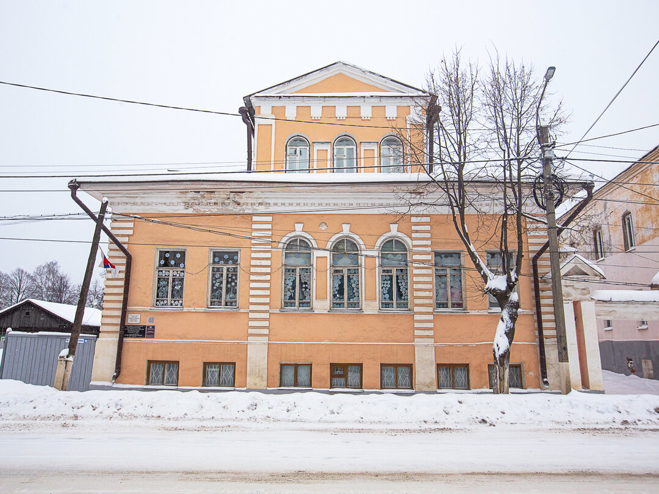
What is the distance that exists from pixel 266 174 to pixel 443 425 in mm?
10261

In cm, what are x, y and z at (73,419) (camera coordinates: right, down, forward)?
(-512, 346, 926)

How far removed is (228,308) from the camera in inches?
575

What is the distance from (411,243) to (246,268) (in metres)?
5.39

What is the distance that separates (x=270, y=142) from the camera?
54.9 feet

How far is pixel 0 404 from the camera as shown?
9698mm

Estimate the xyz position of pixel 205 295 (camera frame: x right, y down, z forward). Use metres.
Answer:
(-3.98, 1.54, 14.72)

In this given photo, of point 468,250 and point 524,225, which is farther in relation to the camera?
point 524,225

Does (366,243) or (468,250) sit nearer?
(468,250)

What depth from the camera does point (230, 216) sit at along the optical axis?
15.1 meters

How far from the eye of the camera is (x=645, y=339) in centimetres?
2103

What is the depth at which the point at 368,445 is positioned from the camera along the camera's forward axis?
297 inches

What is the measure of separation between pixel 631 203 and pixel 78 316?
25894 mm

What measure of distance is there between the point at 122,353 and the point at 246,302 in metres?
4.11

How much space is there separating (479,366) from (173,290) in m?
9.99

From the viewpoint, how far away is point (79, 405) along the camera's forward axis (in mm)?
9683

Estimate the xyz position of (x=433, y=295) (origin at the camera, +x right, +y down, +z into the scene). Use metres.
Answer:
(3.31, 1.53, 14.46)

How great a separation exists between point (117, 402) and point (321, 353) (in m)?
6.09

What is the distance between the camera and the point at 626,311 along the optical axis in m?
13.8

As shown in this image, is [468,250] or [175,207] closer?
[468,250]

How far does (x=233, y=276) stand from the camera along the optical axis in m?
15.1
